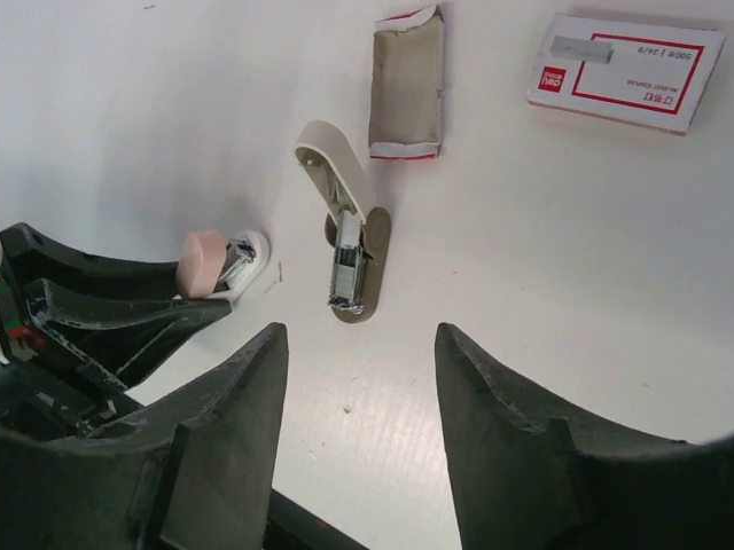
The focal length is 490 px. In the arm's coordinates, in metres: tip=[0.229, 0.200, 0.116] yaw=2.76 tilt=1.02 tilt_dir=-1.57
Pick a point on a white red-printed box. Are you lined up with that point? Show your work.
White red-printed box: pixel (621, 71)
Spot straight below the gripper: (478, 313)
Gap right in the image ≈ 0.066 m
Gap up in the image ≈ 0.103 m
Image right, in the arm's axes = (cos(yaw), sin(yaw)) = (cos(2.76), sin(2.76)) = (-0.928, 0.372)
Image up, in the arm's axes = (-sin(yaw), cos(yaw)) = (-0.372, -0.928)
Move = gap right × image right + gap up × image up = 0.066 × (-0.928, 0.372) + 0.103 × (-0.372, -0.928) = (-0.100, -0.071) m
New position = tip + move = (0.229, 0.200) + (-0.100, -0.071) = (0.129, 0.129) m
Length of the move = √((-0.100)² + (-0.071)²) = 0.123 m
Lined up (within 0.02 m)? 0.123 ≥ 0.02, so no
